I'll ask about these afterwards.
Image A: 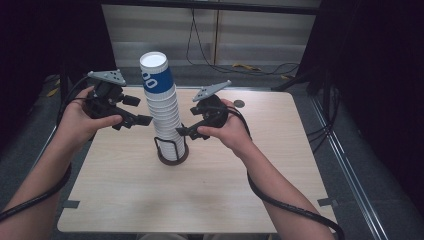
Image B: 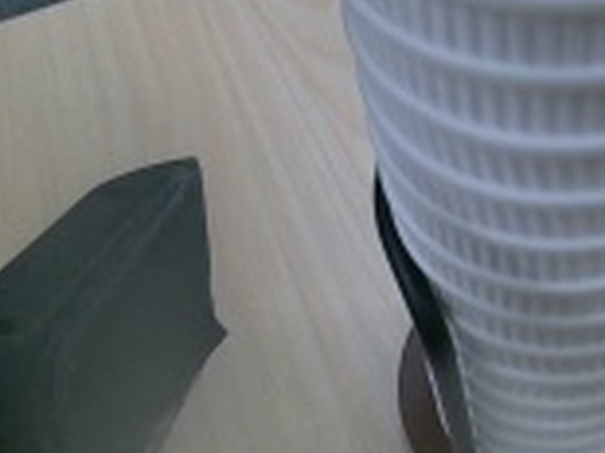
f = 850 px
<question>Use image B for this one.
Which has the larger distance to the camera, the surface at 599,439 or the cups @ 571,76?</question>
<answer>The surface at 599,439</answer>
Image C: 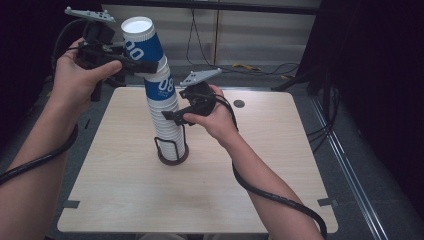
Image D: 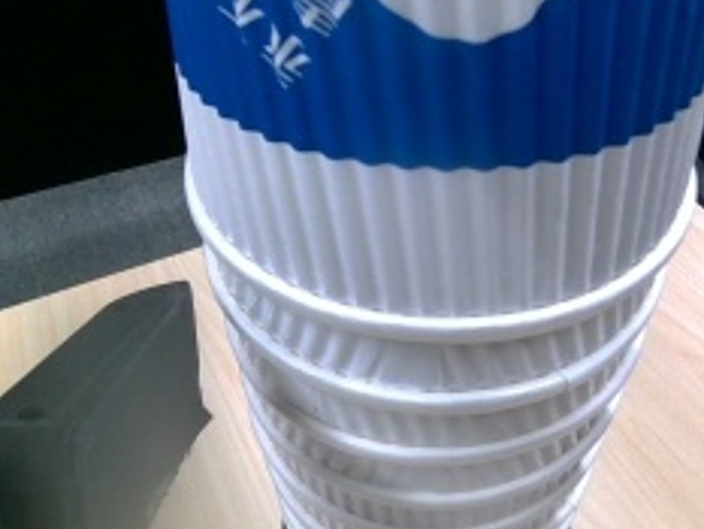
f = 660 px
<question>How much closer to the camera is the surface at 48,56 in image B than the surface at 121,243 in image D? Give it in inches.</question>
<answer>39.6 inches</answer>
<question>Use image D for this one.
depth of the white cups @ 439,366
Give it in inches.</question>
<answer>2.7 inches</answer>
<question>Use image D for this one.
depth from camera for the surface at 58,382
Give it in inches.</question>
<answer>2.8 inches</answer>
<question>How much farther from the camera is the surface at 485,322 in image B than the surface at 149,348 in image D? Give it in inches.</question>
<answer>4.2 inches</answer>
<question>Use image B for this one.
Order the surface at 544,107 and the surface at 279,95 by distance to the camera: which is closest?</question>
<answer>The surface at 544,107</answer>
